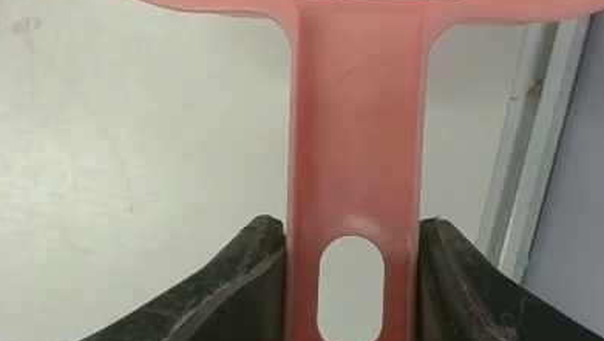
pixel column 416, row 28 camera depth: 5.1 inches
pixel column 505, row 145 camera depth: 13.7 inches
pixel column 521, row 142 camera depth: 13.8 inches
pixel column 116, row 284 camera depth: 13.6 inches
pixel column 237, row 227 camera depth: 13.5 inches
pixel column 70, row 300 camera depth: 13.5 inches
